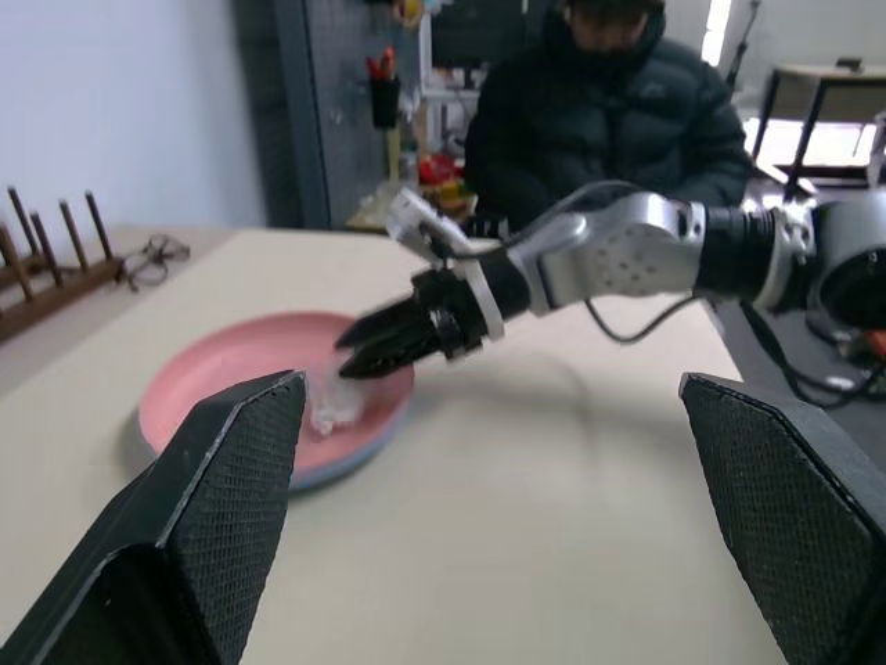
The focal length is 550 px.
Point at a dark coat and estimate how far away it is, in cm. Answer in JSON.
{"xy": [568, 118], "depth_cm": 97.9}
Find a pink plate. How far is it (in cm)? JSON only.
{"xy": [281, 342], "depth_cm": 46.1}
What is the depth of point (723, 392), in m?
0.090
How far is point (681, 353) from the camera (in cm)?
49.0
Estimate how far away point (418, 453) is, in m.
0.369
